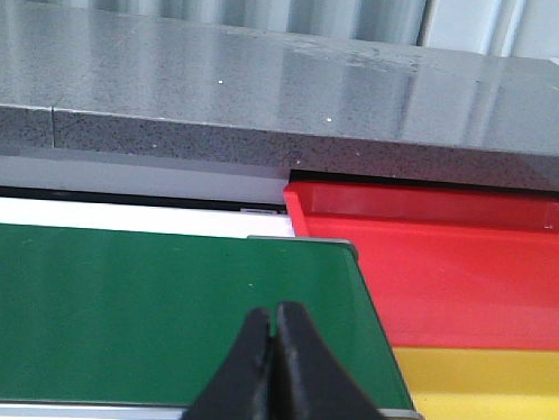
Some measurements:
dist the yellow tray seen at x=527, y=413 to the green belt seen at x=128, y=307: 0.26 meters
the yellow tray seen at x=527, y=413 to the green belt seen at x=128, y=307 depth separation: 0.06 meters
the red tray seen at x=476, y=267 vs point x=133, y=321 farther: the red tray seen at x=476, y=267
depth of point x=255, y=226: 0.55 meters
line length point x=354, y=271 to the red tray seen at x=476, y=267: 0.21 meters
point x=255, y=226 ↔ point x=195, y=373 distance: 0.29 meters
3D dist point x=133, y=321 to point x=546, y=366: 0.27 meters
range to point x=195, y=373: 0.27 meters
